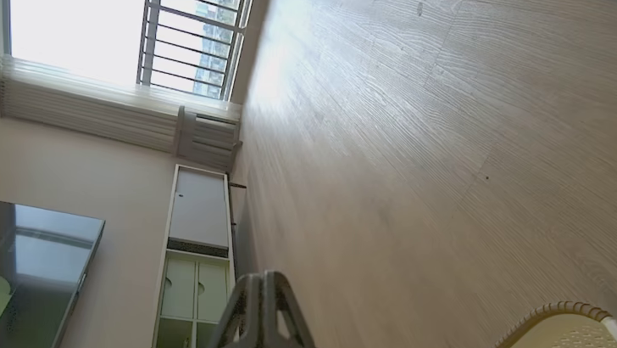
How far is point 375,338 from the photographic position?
96.7 cm

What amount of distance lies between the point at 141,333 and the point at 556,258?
72.36 inches

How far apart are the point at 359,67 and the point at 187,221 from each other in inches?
50.07

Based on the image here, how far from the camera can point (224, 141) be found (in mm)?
3518

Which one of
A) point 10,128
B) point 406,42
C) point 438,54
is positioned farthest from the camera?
point 10,128

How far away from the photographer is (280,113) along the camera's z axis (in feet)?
7.542

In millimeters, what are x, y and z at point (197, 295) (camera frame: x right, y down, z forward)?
(-484, 528, 1741)

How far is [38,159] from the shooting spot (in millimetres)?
2975

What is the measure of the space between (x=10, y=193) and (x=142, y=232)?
0.923 meters

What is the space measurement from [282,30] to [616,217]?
7.788ft

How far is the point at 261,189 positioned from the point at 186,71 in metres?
1.845

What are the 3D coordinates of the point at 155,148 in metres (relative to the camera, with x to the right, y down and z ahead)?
(-1.338, -0.228, 3.575)

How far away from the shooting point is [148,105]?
343.9cm

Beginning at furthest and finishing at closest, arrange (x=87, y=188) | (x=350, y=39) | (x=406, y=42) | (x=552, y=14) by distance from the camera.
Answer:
(x=87, y=188) → (x=350, y=39) → (x=406, y=42) → (x=552, y=14)

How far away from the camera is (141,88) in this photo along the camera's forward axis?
3653 mm

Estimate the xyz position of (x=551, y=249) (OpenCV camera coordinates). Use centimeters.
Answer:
(32.6, 10.4, 59.7)

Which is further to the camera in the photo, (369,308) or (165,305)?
(165,305)

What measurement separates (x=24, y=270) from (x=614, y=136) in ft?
7.539

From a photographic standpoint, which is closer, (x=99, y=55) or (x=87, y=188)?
(x=87, y=188)

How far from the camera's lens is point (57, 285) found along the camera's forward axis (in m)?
1.879

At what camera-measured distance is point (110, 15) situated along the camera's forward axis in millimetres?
3425

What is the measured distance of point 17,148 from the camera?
118.94 inches

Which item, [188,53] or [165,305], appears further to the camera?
[188,53]
